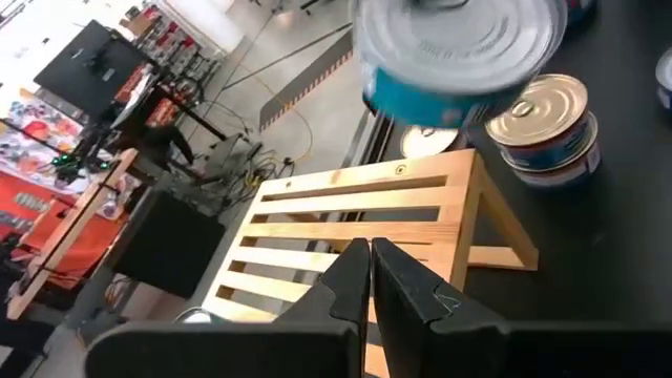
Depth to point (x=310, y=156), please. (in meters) Approx. 2.44 metres
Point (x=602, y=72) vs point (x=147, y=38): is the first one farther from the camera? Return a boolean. False
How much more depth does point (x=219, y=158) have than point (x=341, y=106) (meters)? Approx. 0.74 metres
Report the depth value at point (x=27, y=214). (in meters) Approx. 2.78 metres
